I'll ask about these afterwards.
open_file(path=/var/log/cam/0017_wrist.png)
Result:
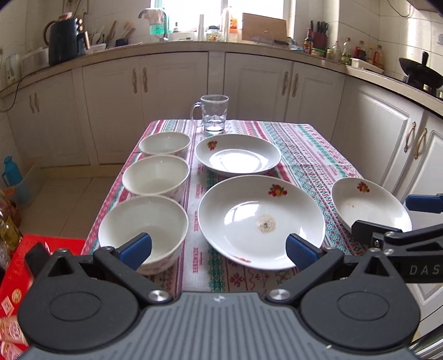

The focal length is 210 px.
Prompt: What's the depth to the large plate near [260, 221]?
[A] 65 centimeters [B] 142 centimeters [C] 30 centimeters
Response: [C]

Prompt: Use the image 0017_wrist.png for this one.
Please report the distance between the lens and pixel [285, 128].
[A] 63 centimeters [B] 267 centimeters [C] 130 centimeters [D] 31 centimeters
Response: [A]

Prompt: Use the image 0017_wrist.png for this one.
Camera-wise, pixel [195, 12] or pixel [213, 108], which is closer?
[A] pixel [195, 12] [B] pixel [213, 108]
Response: [B]

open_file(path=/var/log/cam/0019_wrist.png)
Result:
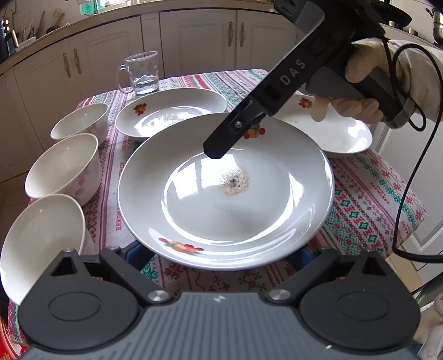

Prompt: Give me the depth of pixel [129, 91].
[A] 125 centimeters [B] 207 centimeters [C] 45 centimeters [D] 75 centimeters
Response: [C]

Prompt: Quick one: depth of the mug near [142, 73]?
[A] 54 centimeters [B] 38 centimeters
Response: [B]

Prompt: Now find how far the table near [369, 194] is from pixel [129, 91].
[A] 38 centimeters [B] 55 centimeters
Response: [B]

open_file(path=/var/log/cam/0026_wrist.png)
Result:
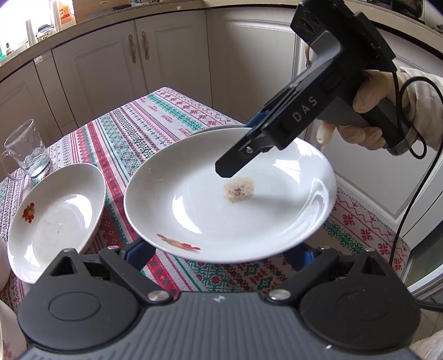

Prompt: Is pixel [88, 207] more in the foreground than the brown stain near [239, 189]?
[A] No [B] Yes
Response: [A]

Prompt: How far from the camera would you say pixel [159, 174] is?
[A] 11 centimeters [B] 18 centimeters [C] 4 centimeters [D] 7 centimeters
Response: [B]

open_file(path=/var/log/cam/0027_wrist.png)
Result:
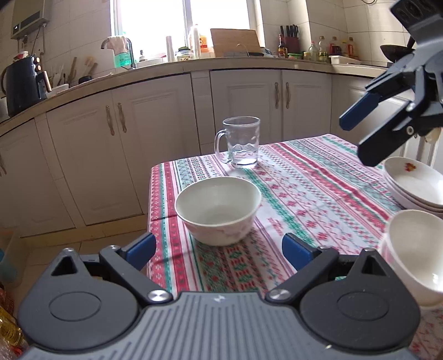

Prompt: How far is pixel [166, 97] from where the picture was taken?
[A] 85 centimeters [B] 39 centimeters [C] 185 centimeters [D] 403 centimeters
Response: [A]

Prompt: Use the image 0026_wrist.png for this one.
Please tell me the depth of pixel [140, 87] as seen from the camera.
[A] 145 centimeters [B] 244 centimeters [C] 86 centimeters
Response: [C]

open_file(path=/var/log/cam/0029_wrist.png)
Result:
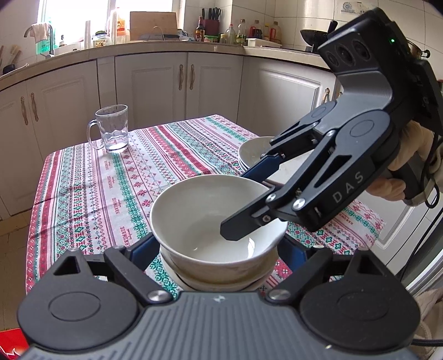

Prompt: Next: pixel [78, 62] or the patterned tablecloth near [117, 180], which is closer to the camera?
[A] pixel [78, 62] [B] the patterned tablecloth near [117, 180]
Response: [B]

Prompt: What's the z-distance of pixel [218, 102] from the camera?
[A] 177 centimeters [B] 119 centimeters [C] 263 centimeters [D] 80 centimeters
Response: [B]

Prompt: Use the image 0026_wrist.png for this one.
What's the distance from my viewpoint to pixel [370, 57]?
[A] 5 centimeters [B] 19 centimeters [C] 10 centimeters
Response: [C]

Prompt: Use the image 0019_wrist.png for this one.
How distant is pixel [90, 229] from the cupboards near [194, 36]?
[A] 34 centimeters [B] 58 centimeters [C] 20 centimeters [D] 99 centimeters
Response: [D]

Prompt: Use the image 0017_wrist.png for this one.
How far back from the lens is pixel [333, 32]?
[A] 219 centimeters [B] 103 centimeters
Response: [B]

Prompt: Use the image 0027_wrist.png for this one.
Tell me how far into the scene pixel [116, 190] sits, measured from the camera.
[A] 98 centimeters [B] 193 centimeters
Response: [A]

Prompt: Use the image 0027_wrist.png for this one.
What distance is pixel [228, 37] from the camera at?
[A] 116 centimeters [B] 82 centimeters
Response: [A]

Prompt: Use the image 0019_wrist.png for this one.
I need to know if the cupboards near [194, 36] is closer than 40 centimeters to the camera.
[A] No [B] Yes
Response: [A]

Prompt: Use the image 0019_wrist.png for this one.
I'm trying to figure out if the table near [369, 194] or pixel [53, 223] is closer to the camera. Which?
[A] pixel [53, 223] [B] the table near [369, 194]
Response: [A]

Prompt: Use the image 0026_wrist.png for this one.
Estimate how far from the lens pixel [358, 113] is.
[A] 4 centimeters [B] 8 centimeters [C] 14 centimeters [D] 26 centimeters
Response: [C]

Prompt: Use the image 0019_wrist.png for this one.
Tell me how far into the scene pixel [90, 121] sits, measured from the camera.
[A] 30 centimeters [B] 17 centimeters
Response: [A]

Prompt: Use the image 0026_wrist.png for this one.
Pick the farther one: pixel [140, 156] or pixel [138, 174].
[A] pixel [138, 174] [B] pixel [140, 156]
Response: [B]

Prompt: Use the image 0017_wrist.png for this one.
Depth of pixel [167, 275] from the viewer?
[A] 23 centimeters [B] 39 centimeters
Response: [A]

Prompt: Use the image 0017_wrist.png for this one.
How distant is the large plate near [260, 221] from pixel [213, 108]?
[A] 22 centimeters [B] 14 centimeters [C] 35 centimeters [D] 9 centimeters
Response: [C]

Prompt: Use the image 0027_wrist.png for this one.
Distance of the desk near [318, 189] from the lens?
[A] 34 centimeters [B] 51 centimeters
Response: [A]

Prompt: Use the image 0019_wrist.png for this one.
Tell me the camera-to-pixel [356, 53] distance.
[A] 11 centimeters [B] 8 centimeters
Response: [A]

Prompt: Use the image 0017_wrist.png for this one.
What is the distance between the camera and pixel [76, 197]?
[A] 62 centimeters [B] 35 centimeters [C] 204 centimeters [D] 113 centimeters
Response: [D]

